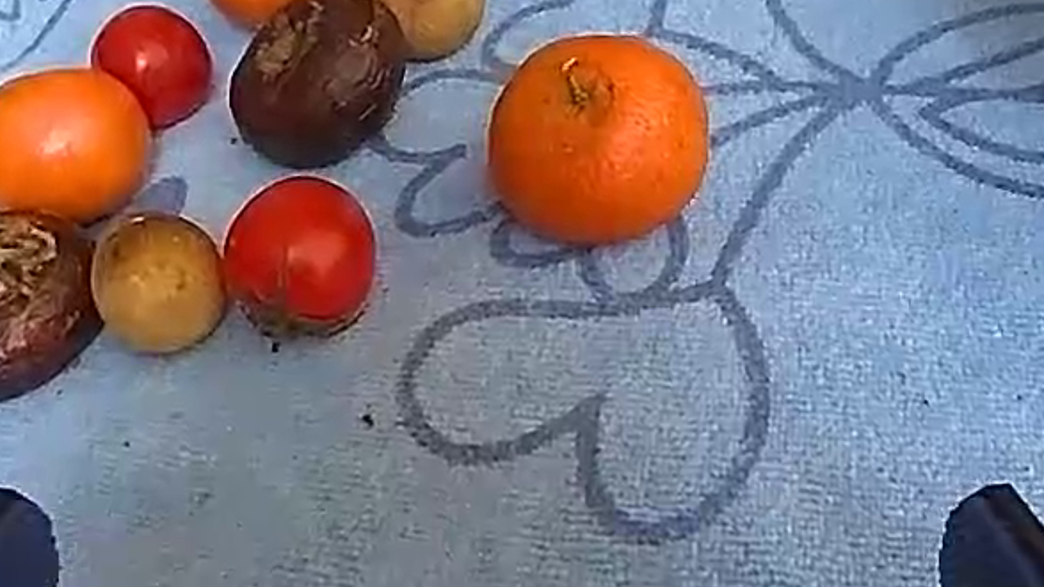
Turning the camera which way, right or left, would fail to move the red tomato at pixel (148, 50) toward the centre of the frame?
Options: left | right
Answer:
right
From the camera's view, is the claim 'the red tomato at pixel (148, 50) is not left of the tangerine at pixel (593, 123)' mistaken?
Options: yes | no
Answer:
yes
If the image were flipped left-to-right, on which side of the dark brown round fruit at pixel (317, 82) would the tangerine at pixel (593, 123) be, right or left?
Options: left | right
Answer:
left
